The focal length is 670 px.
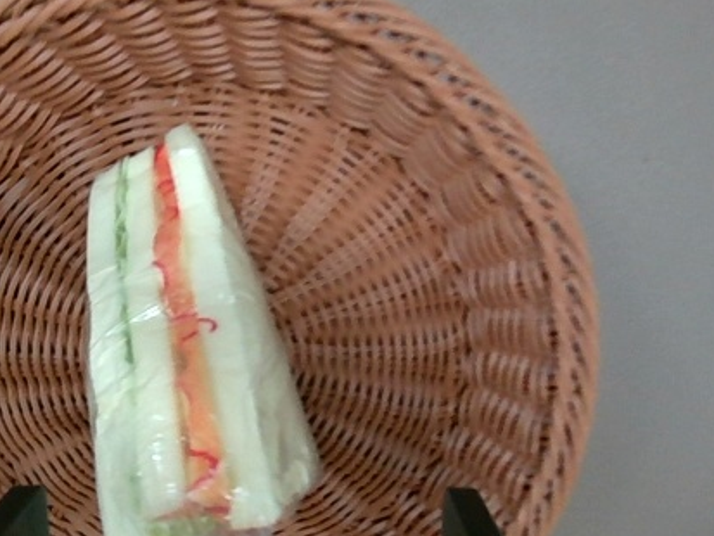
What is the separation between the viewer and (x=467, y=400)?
0.293 metres

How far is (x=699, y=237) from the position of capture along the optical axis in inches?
12.16

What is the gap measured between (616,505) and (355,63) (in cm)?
23.9

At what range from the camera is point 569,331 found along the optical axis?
0.245 metres

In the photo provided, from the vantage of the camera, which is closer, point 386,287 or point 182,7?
point 182,7

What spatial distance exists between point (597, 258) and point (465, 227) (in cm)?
7.2

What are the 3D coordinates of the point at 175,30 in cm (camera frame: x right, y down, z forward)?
(-6.5, -8.5, 23.6)

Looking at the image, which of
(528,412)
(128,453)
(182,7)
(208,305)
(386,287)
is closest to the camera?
(128,453)

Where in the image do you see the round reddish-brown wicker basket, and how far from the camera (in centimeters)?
(469, 206), 26.4 centimeters

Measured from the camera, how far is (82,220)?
269 millimetres

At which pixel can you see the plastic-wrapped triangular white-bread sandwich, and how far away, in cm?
[184,379], 18.8 cm

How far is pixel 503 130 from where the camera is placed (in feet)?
0.770

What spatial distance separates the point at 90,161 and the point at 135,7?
0.070m

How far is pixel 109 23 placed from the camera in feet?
0.749

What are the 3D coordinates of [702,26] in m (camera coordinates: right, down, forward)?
(0.144, -0.101, 0.294)

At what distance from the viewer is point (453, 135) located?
0.242 metres

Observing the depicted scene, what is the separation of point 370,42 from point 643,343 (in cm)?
18.9

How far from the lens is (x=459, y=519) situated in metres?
0.132

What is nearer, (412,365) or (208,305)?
(208,305)
